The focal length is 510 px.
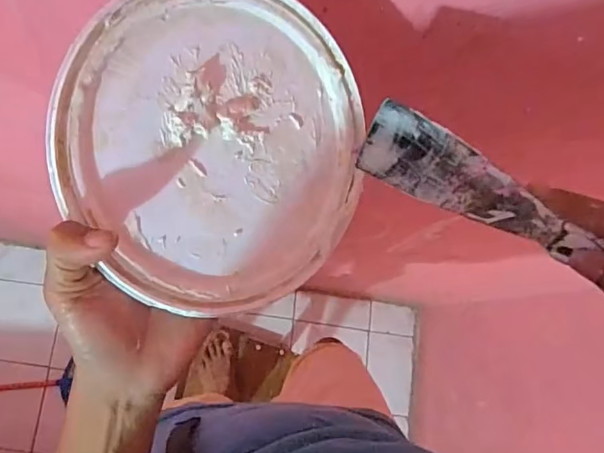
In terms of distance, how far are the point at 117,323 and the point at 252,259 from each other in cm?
8.2

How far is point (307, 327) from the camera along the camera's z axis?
2128 millimetres

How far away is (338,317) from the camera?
2142mm

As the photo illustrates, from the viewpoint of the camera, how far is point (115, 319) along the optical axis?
24.8 centimetres

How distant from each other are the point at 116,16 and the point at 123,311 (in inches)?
5.71

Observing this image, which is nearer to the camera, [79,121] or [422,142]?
[79,121]

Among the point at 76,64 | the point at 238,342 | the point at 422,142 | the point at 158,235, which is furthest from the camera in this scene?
the point at 238,342

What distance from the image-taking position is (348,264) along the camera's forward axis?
155.6 cm

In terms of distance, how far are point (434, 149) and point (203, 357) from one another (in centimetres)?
110.1

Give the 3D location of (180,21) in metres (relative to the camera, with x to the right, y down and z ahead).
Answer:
(-0.062, -0.105, 0.253)

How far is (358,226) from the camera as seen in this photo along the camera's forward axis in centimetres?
149.7

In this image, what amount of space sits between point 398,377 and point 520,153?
1.450m

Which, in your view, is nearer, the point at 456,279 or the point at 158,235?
the point at 158,235

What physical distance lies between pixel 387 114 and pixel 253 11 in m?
0.092

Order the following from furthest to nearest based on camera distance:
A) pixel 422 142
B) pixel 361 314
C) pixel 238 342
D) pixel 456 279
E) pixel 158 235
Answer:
pixel 361 314
pixel 456 279
pixel 238 342
pixel 422 142
pixel 158 235

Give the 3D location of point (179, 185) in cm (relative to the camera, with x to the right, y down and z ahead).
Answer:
(-6.5, -2.1, 26.2)

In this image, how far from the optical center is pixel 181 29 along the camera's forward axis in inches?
9.98

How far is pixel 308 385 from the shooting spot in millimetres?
781

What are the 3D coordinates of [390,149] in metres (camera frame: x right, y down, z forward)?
(0.049, -0.044, 0.299)

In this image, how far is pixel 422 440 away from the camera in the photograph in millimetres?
1939

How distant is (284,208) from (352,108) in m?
0.073

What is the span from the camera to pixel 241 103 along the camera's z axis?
27.2 centimetres

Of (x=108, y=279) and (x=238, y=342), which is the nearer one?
(x=108, y=279)
